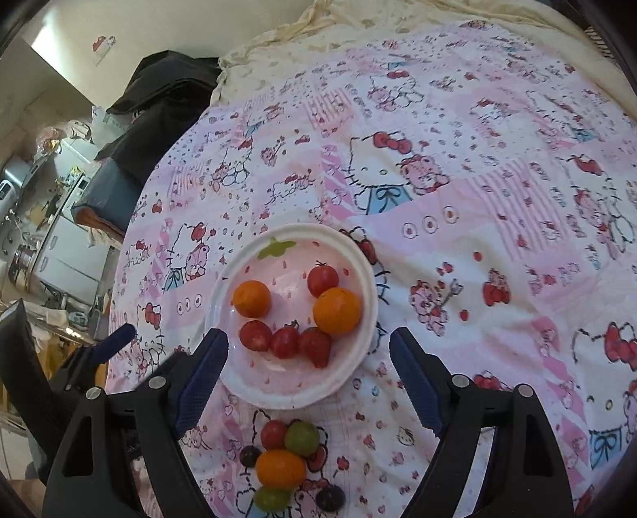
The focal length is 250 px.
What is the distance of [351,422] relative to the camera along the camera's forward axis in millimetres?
183

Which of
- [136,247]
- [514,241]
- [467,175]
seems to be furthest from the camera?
[136,247]

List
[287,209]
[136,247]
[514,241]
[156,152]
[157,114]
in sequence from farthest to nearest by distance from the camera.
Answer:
1. [157,114]
2. [156,152]
3. [136,247]
4. [287,209]
5. [514,241]

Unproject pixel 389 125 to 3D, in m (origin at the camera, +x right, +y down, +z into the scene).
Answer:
(0.100, -0.185, 0.302)

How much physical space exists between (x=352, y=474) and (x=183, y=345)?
272 mm

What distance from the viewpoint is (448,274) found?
0.640 ft

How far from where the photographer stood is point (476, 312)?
179mm

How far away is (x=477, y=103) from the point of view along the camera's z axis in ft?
0.834

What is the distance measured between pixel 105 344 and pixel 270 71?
0.966 meters

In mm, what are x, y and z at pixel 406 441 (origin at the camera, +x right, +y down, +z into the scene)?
(72, 144, 151)

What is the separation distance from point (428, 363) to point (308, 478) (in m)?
0.183

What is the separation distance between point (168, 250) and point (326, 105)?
38.3 centimetres

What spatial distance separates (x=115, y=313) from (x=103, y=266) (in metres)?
2.420

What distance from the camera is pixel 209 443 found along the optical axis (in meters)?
0.209

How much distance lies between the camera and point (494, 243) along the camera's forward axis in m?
0.179

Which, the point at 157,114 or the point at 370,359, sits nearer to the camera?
the point at 370,359

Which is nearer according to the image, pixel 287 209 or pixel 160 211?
pixel 287 209

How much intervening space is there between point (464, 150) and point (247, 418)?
38.2 cm

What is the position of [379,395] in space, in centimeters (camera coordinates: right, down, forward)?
(5.2, 11.4, 18.3)

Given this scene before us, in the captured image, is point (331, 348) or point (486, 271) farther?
point (331, 348)

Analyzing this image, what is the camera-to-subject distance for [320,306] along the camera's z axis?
215 mm

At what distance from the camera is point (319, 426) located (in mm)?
193

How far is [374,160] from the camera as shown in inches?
11.30
